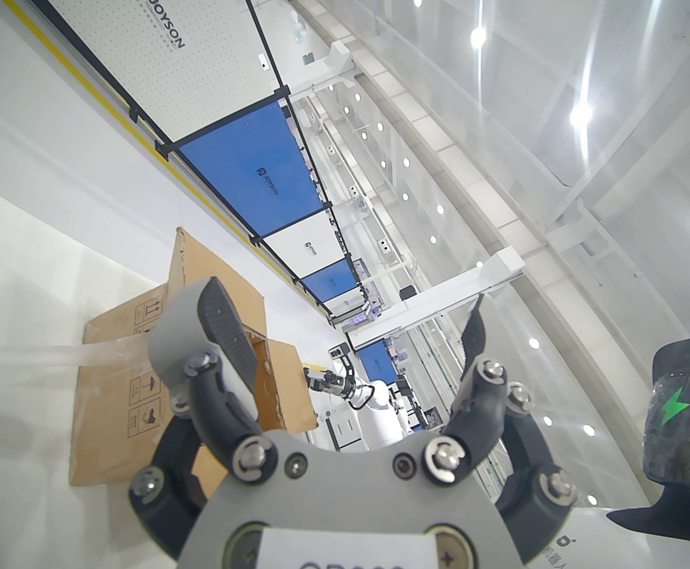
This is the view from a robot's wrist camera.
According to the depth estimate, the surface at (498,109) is 469.7 centimeters from the camera.
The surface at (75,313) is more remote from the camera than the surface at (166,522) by 32.1 centimeters.
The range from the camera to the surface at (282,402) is 57.1 centimeters.
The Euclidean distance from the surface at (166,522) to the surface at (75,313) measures 50.5 centimeters.
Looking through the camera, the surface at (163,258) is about 155.5 centimeters away.
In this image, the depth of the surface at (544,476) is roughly 6.3 centimeters.
